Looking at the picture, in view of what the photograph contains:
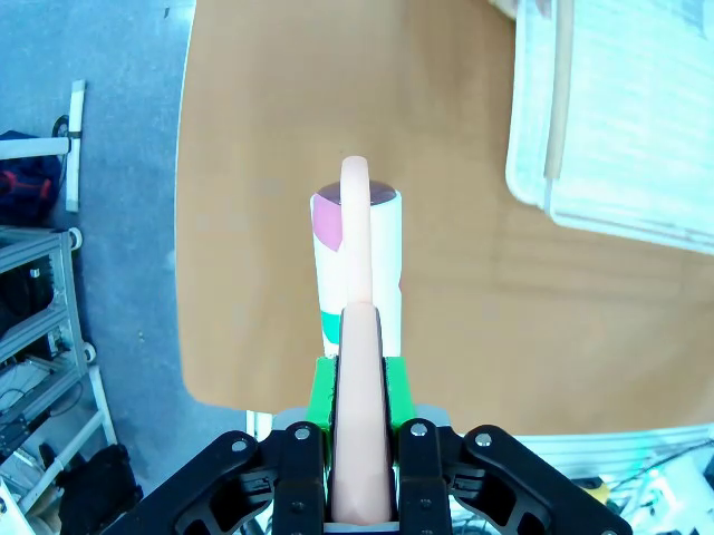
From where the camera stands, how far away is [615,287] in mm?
444

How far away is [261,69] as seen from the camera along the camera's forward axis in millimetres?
401

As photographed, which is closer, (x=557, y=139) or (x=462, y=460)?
(x=462, y=460)

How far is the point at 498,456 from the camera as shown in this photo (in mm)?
91

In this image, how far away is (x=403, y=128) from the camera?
41.2cm

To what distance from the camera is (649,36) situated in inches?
13.77

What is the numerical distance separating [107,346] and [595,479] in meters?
1.74

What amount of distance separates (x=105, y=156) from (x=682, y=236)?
1.66 m

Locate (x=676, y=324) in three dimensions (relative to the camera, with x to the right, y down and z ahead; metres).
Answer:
(0.464, 0.074, 0.452)

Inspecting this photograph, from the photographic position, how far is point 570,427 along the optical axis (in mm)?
500

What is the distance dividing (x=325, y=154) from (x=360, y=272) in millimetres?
299

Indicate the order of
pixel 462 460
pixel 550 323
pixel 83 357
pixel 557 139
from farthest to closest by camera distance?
pixel 83 357 → pixel 550 323 → pixel 557 139 → pixel 462 460

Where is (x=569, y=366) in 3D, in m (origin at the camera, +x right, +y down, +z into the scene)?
(0.282, 0.122, 0.475)

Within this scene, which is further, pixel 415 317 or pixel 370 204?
pixel 415 317

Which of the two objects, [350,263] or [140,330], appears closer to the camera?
[350,263]

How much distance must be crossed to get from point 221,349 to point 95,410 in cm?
156.8

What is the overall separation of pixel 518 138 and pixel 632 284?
0.810 feet

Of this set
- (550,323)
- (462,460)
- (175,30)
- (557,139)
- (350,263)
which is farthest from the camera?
(175,30)

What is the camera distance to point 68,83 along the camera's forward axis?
118.7 centimetres

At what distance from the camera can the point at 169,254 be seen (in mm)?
1345

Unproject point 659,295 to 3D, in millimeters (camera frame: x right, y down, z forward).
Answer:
(415, 30, 443)

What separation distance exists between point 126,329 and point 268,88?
1.39 meters

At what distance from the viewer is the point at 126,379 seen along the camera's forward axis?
1.50m
